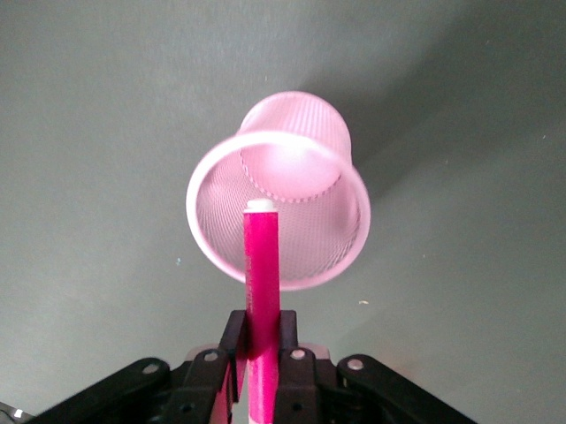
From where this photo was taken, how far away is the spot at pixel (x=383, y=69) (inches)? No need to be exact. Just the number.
8
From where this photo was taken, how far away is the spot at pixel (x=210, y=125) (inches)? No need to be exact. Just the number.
10
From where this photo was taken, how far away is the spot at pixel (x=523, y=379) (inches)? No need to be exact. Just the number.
14
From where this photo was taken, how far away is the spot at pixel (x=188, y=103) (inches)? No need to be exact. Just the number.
9
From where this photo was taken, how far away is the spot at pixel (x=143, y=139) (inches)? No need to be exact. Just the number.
10
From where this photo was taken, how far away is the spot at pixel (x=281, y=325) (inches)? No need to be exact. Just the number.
6
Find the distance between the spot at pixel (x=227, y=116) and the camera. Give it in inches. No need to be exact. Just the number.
9
